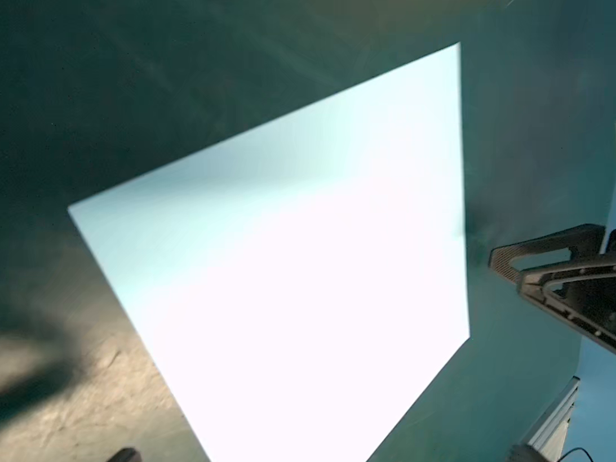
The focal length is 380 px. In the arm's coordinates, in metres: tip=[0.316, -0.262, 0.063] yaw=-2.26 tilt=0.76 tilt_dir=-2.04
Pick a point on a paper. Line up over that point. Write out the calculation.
Paper: at (279, 254)
Spot straight below the gripper: (215, 335)
Error right in the picture ≈ 0.029 m
Error up in the picture ≈ 0.021 m
Picture right, in the arm's axes = (cos(yaw), sin(yaw)) = (cos(-2.26), sin(-2.26)) = (-0.636, -0.772)
Picture up, in the arm's axes = (-sin(yaw), cos(yaw)) = (0.772, -0.636)
Move = error right × picture right + error up × picture up = 0.029 × (-0.636, -0.772) + 0.021 × (0.772, -0.636) = (-0.002, -0.036) m
Target = tip + move = (0.316, -0.262) + (-0.002, -0.036) = (0.314, -0.298) m
Distance to move = √((-0.002)² + (-0.036)²) = 0.036 m
Lined up before the move (within 0.02 m)? 0.036 ≥ 0.02, so no
